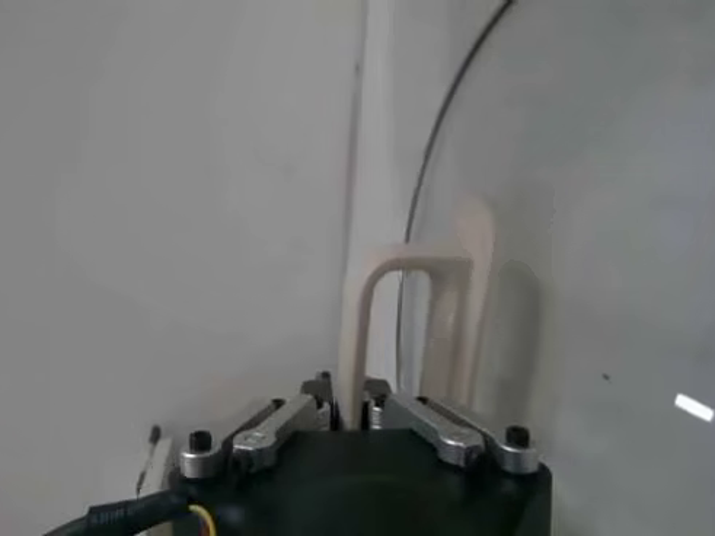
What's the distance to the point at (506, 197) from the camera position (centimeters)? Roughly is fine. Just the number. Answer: 22
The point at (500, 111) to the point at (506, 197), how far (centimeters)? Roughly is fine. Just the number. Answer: 4
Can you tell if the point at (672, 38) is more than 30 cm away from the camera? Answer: Nope.
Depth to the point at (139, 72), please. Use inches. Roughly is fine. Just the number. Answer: 18
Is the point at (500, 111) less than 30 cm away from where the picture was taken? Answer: Yep.
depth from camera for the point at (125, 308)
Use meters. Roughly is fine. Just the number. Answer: 0.52
